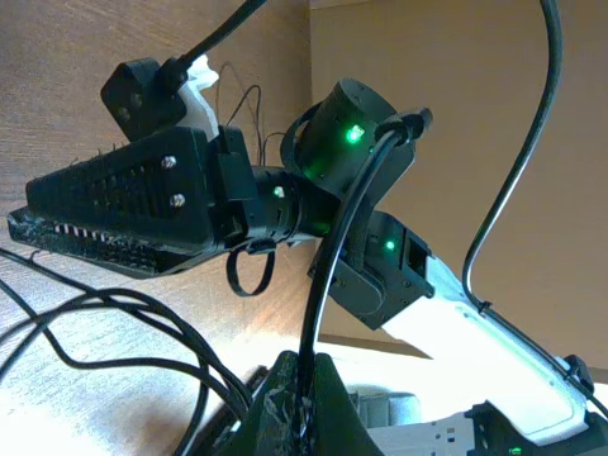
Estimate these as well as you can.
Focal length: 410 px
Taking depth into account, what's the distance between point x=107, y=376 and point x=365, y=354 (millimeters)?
714 millimeters
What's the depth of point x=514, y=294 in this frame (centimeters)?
87.8 centimeters
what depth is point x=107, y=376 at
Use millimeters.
383 millimeters
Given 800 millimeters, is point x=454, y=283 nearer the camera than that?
yes
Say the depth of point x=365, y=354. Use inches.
39.1 inches
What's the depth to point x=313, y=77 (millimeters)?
972 millimeters
